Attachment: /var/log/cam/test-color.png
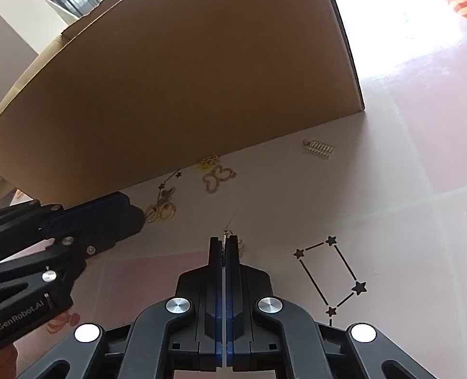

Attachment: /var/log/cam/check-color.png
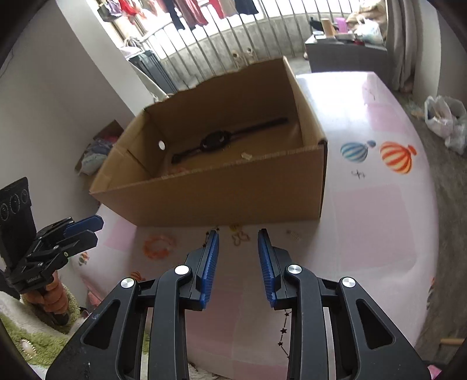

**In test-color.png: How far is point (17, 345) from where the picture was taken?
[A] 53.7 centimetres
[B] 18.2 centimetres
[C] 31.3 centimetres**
B

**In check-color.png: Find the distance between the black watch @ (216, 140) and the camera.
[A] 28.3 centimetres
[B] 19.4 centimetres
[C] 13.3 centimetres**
A

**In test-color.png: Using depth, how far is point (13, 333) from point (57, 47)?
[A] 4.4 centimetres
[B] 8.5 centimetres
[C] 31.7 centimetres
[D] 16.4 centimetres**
C

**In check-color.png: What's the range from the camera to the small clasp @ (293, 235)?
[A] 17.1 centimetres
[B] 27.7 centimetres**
A

